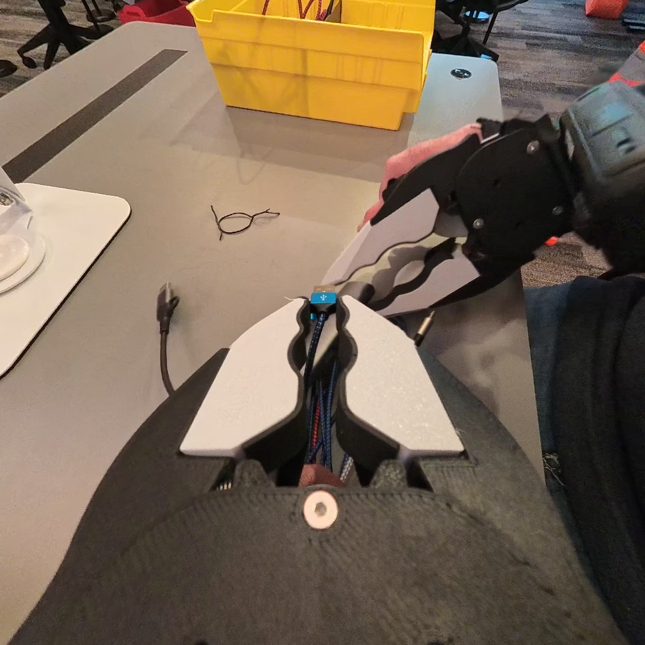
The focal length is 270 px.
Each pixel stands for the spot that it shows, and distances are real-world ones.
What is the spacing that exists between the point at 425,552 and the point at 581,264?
1638 mm

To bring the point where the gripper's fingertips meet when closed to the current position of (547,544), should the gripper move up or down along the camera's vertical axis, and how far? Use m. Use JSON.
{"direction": "down", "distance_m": 0.050}

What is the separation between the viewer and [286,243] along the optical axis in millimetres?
283

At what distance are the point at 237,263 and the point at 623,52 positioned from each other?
3.944 metres

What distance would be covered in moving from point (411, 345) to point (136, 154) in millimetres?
440

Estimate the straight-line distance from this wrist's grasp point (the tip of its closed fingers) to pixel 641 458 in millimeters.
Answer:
221

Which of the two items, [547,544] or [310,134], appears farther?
[310,134]

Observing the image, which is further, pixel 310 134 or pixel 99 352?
pixel 310 134

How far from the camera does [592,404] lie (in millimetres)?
207

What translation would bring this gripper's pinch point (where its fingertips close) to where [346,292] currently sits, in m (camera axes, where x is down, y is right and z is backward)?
(-0.014, 0.019, -0.070)

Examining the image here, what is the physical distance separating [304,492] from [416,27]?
0.627 m

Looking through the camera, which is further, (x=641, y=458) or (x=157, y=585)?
(x=641, y=458)

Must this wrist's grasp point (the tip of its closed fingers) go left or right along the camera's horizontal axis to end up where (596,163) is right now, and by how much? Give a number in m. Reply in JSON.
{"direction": "right", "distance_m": 0.098}

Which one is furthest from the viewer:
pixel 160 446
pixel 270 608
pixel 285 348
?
pixel 285 348

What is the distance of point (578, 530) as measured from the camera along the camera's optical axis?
0.598 feet

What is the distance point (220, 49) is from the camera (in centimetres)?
34.7

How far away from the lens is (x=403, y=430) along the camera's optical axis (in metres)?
0.067

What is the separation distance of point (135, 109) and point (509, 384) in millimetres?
597

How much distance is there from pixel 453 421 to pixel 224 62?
1.636 feet

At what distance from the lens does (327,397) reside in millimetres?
187

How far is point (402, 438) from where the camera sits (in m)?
0.065

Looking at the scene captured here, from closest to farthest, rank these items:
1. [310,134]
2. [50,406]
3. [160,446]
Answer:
[160,446]
[50,406]
[310,134]

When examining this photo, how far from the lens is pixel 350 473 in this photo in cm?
18.4

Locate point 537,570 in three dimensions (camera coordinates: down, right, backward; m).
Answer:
(0.041, 0.035, -0.045)

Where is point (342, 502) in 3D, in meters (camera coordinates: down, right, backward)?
(0.033, 0.004, -0.050)

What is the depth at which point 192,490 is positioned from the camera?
0.182 ft

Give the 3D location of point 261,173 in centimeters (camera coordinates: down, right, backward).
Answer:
(-18.5, -7.6, -33.8)
